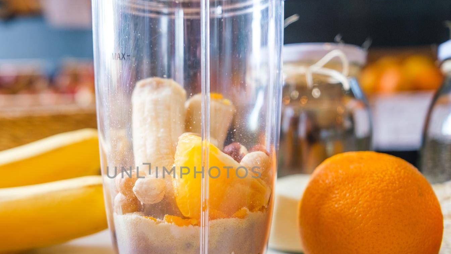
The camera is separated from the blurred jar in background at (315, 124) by 43.9 centimetres.
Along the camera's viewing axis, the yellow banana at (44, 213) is 39.6 centimetres out.
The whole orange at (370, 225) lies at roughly 32.7 centimetres from the camera.
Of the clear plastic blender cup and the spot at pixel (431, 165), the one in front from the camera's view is the clear plastic blender cup.
